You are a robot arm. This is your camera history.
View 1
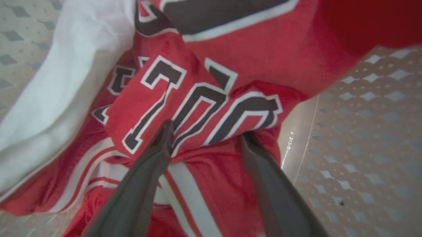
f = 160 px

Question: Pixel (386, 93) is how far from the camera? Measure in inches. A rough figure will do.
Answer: 3 inches

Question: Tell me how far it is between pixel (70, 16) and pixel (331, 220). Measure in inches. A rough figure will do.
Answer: 8 inches

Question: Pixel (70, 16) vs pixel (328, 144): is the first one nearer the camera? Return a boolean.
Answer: True

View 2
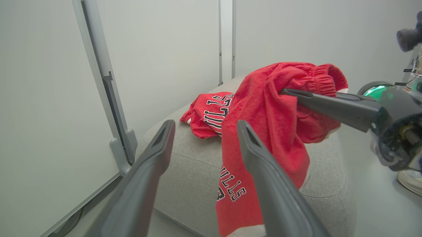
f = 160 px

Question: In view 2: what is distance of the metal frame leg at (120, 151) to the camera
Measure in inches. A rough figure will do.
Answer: 28 inches

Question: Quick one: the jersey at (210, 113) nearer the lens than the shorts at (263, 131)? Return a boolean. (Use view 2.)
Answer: False

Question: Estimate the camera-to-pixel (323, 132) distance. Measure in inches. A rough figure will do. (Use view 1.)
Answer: 5 inches

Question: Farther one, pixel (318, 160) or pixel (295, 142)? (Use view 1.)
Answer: Pixel (295, 142)

